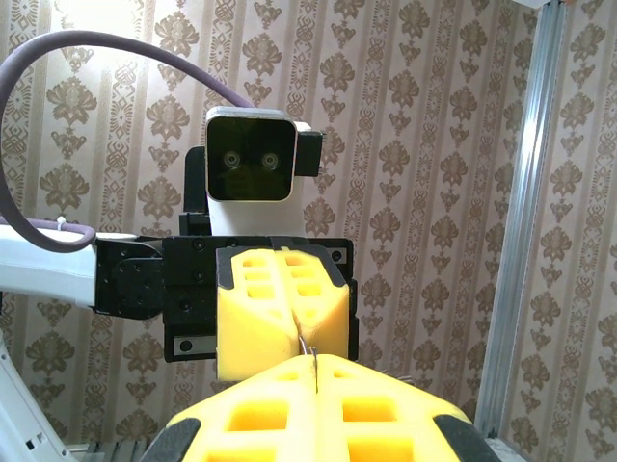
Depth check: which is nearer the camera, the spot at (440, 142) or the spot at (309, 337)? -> the spot at (309, 337)
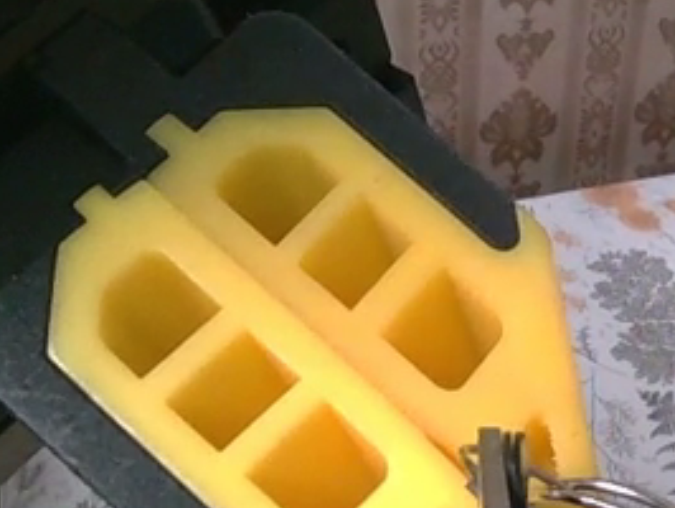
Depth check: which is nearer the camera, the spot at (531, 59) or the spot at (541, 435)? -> the spot at (541, 435)
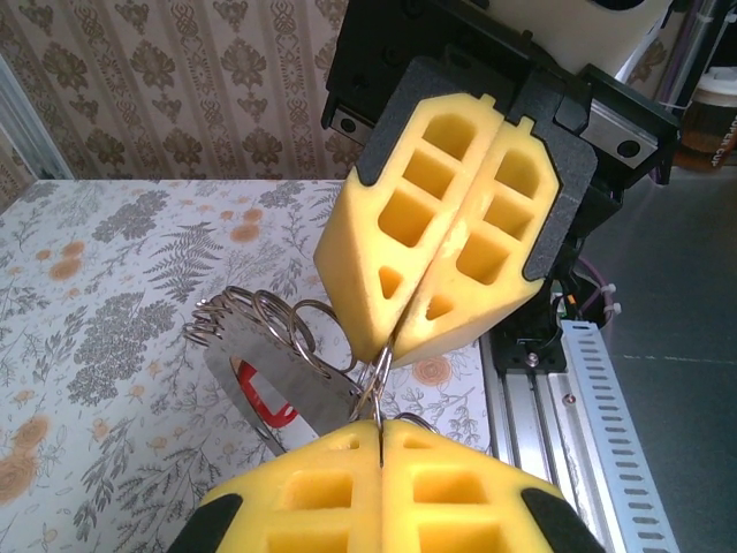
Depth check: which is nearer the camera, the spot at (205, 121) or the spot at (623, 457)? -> the spot at (623, 457)
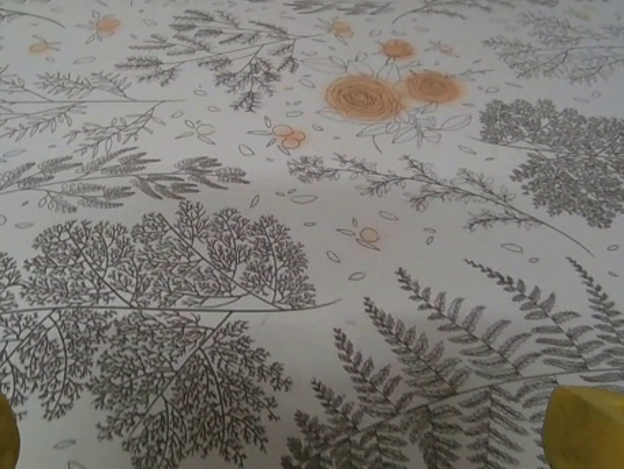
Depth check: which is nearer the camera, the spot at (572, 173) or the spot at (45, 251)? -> the spot at (45, 251)
